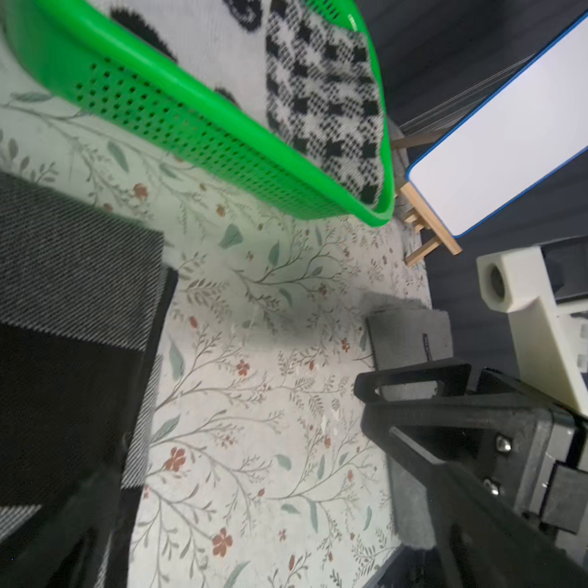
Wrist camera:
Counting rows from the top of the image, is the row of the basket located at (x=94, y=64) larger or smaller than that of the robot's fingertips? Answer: Smaller
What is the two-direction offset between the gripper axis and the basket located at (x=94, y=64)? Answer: Left 9.5 cm, up 11.1 cm
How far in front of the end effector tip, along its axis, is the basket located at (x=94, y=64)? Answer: 15.1 cm
